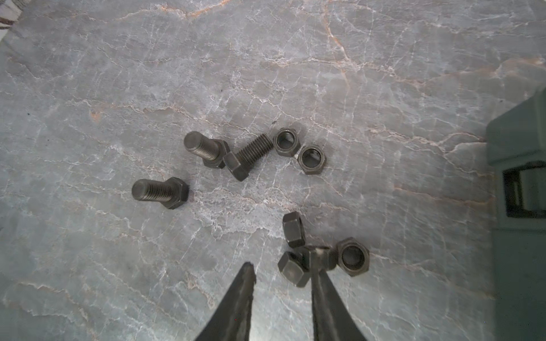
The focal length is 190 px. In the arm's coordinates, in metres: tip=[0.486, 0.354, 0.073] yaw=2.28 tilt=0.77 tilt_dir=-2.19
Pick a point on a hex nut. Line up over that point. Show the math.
Hex nut: at (293, 269)
Going straight down, the gripper lands at: (290, 259)
Error right in the image ≈ 0.001 m
Error up in the image ≈ -0.006 m
Image right, in the arm's axes = (cos(yaw), sin(yaw)) = (cos(2.28), sin(2.28)) = (-0.651, 0.759)
Image up, in the arm's axes = (-sin(yaw), cos(yaw)) = (-0.759, -0.651)
Move = error right × image right + error up × image up = 0.001 × (-0.651, 0.759) + (-0.006) × (-0.759, -0.651) = (0.004, 0.005) m
Target = tip + move = (0.486, 0.354) + (0.004, 0.005) = (0.490, 0.359) m
Distance to move = √(0.004² + 0.005²) = 0.006 m
Already lined up (within 0.02 m)? 0.006 < 0.02, so yes
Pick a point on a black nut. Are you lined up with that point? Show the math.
Black nut: at (287, 143)
Going straight down, the gripper lands at: (290, 259)
Error right in the image ≈ -0.004 m
Error up in the image ≈ 0.083 m
Image right, in the arm's axes = (cos(yaw), sin(yaw)) = (cos(2.28), sin(2.28)) = (-0.651, 0.759)
Image up, in the arm's axes = (-sin(yaw), cos(yaw)) = (-0.759, -0.651)
Move = error right × image right + error up × image up = -0.004 × (-0.651, 0.759) + 0.083 × (-0.759, -0.651) = (-0.060, -0.057) m
Target = tip + move = (0.486, 0.354) + (-0.060, -0.057) = (0.426, 0.297) m
Distance to move = √((-0.060)² + (-0.057)²) = 0.083 m
Lined up (within 0.02 m)? 0.083 ≥ 0.02, so no
